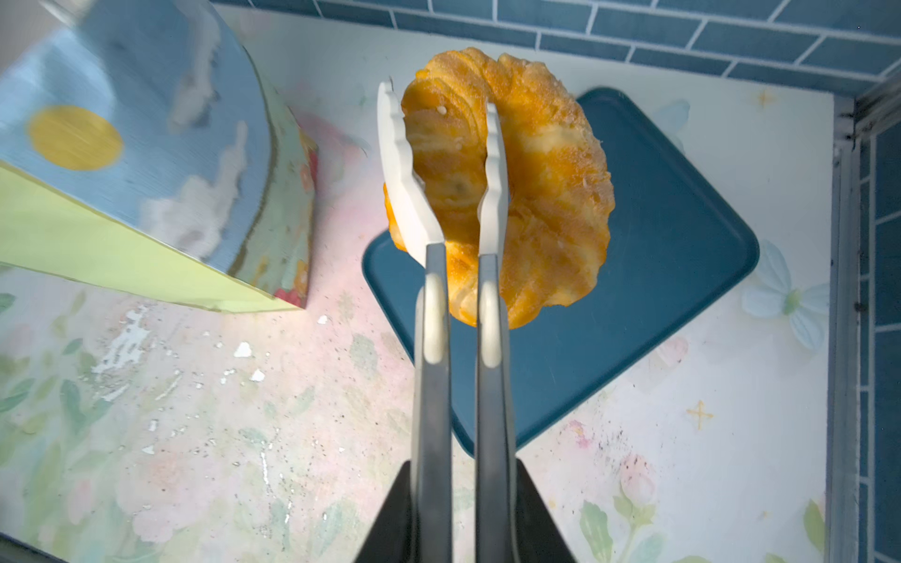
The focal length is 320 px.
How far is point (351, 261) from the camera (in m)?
0.389
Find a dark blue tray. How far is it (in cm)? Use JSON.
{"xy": [683, 249], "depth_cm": 35.4}
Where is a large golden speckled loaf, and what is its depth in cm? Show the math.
Pixel: (561, 188)
Edge pixels: (481, 52), (546, 306)
Span in pixels = √((546 - 481)² + (306 - 52)²) = 262 px
Actual span ≈ 12.1 cm
Depth = focal length × actual span / span in pixels = 320 × 12.1 / 262 = 14.8 cm
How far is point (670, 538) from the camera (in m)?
0.306
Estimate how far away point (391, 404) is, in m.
0.350
